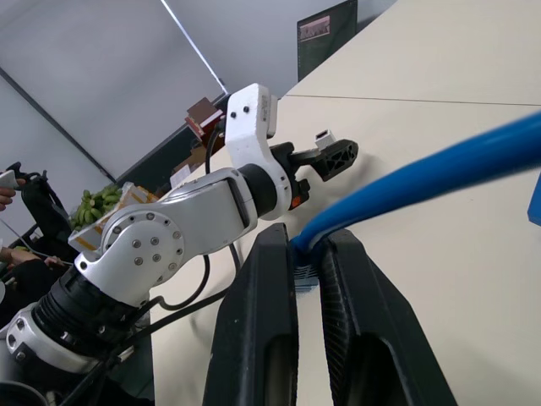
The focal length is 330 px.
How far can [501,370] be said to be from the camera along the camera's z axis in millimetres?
154

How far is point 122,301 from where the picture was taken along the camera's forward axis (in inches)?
8.95

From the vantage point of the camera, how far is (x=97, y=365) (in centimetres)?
23.2

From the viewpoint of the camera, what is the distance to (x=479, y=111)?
0.294 meters

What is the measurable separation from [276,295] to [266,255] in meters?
0.012

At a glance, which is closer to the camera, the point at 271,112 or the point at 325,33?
the point at 271,112

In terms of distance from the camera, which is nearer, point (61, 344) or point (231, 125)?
point (61, 344)

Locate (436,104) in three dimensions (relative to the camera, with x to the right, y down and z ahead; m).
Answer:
(0.175, -0.101, 0.338)

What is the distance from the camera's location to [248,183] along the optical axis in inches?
10.59

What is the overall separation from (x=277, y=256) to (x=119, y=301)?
19.4 cm

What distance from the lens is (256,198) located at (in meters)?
0.272

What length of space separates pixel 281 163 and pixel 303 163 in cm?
2.9

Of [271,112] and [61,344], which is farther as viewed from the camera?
[271,112]

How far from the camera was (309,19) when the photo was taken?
1035mm

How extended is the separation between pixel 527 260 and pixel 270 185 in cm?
17.7

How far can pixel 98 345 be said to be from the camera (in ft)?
0.753

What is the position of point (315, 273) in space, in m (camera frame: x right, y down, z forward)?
(0.013, 0.019, 0.087)
